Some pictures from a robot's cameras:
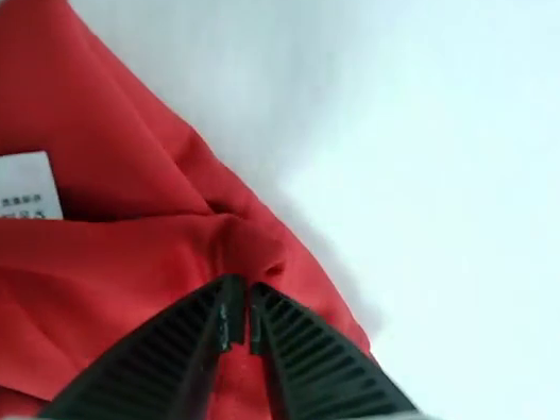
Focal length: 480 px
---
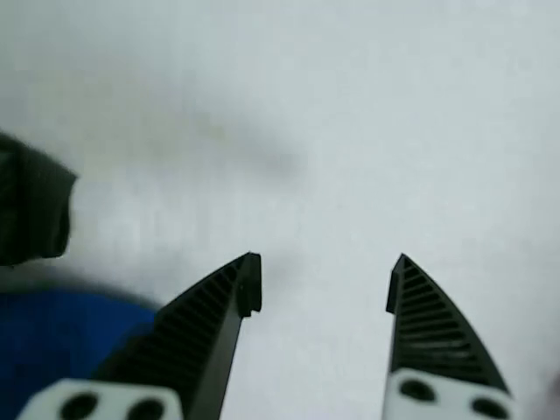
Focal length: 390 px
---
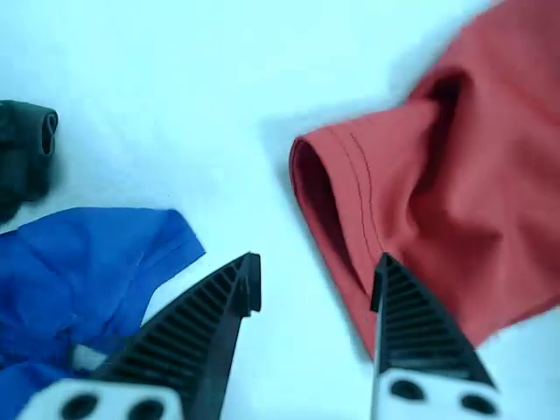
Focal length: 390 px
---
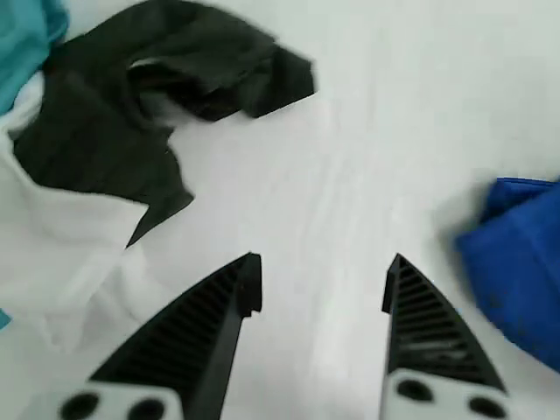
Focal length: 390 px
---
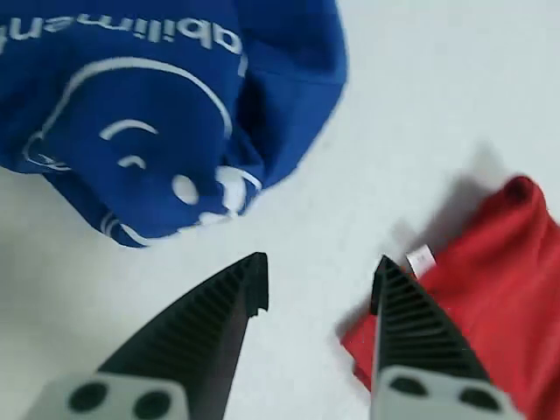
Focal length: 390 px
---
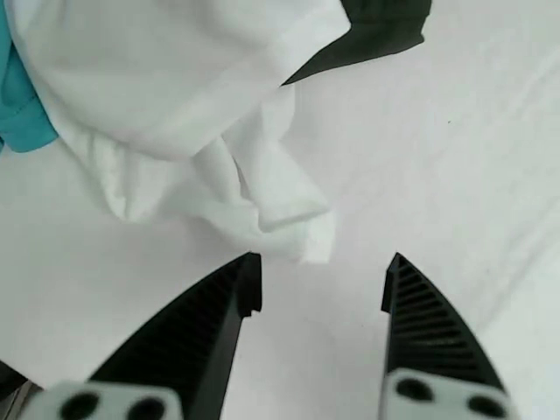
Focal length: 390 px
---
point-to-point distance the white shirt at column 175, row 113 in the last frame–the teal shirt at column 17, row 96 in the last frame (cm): 7.1
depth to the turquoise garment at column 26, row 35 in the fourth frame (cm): 21.8
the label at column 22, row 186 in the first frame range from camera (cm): 12.6
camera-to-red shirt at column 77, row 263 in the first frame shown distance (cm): 13.0
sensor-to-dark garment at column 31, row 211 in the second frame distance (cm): 13.6
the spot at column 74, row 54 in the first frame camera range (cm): 12.2
